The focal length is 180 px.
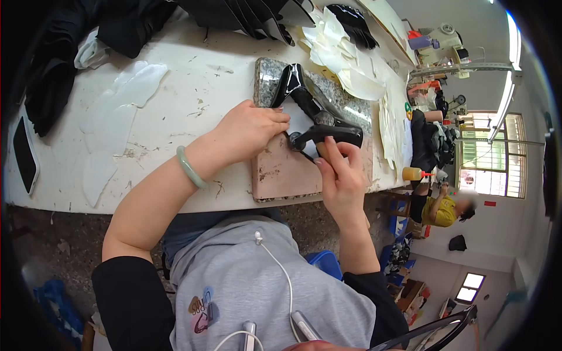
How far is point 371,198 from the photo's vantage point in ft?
6.316

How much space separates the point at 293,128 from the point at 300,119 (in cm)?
2.4

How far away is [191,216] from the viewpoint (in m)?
0.360

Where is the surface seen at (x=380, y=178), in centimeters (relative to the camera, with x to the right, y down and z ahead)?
(36.8, 1.2, 60.0)

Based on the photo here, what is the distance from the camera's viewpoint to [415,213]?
1563 mm

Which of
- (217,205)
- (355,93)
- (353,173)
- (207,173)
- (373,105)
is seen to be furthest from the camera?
(373,105)

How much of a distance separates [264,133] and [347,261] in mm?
280

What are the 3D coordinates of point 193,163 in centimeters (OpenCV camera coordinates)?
(-10.6, -1.4, 19.8)

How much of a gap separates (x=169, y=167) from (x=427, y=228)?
372.6 cm

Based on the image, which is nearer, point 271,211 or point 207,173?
point 207,173

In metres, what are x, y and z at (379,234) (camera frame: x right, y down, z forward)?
(1.351, 0.820, 2.143)

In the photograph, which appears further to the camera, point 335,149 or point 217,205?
point 217,205

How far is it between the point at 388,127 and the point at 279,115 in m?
0.517

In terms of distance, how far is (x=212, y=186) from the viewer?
291 millimetres

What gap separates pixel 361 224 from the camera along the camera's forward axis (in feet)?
0.894

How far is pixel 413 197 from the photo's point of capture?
1.579m

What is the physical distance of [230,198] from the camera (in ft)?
1.007

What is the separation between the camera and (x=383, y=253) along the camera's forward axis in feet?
7.324

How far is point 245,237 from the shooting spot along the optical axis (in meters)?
0.337

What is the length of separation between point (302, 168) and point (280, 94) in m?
0.150

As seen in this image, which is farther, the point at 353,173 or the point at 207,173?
the point at 353,173

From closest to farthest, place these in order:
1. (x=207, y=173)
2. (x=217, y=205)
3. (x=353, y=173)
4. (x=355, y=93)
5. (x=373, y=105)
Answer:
(x=207, y=173)
(x=353, y=173)
(x=217, y=205)
(x=355, y=93)
(x=373, y=105)

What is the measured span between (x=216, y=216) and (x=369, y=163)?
44.4cm
